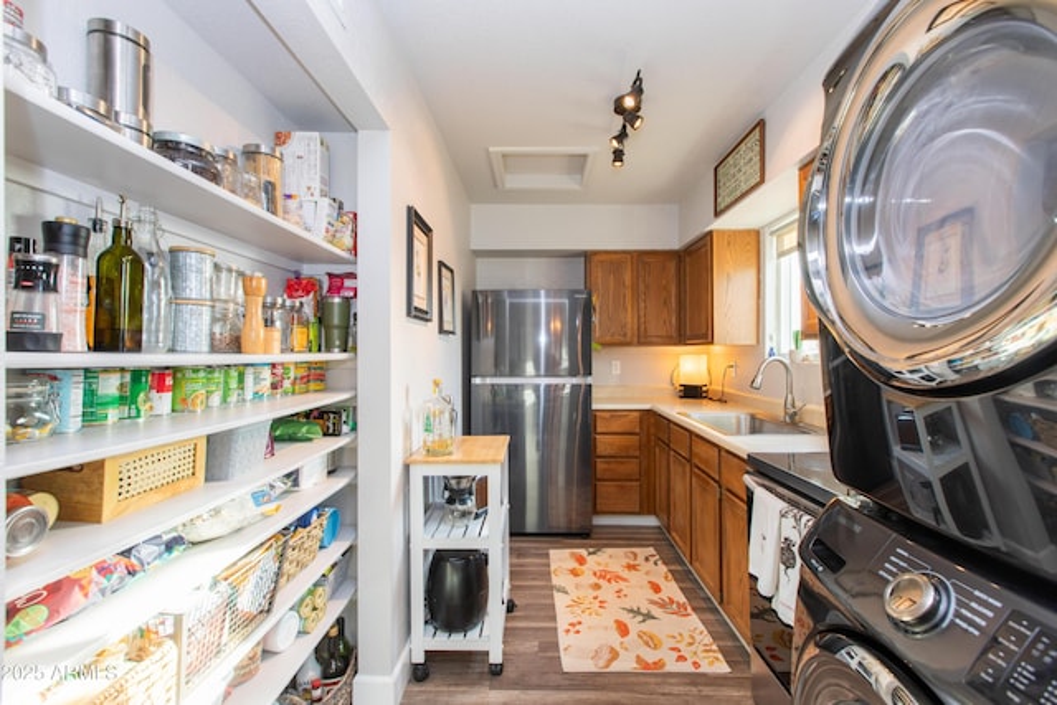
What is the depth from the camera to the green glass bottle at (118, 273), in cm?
86.9
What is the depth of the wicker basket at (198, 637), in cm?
96.5
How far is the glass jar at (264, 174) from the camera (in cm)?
132.6
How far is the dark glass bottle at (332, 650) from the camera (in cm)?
155.8
